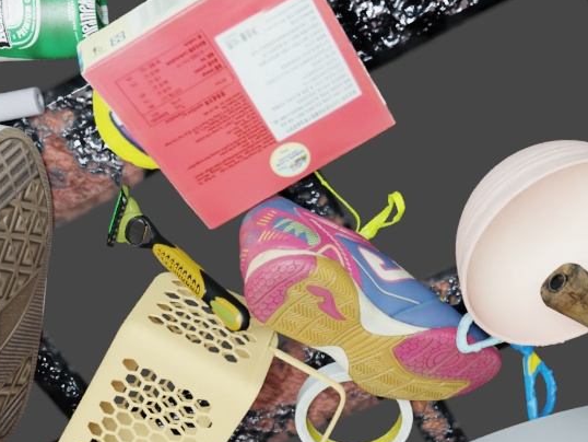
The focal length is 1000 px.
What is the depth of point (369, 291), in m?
0.681
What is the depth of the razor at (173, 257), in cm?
68.7
